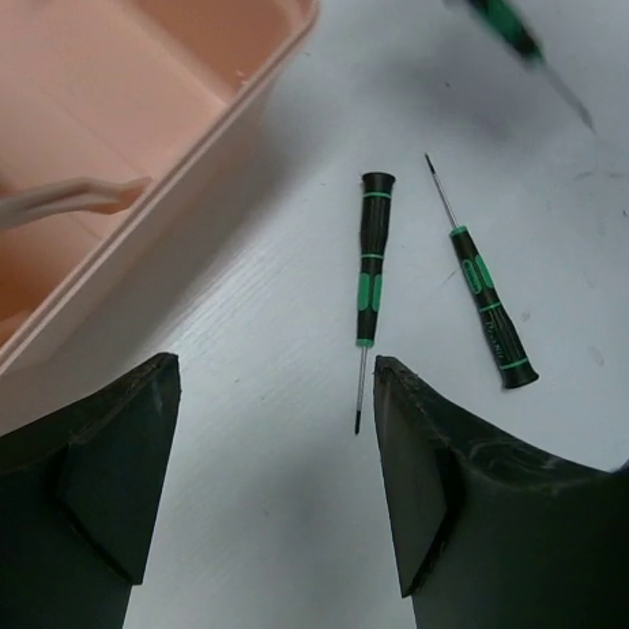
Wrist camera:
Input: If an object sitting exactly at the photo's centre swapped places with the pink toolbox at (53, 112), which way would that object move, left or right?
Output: left
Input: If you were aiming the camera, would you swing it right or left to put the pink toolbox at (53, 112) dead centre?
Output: left
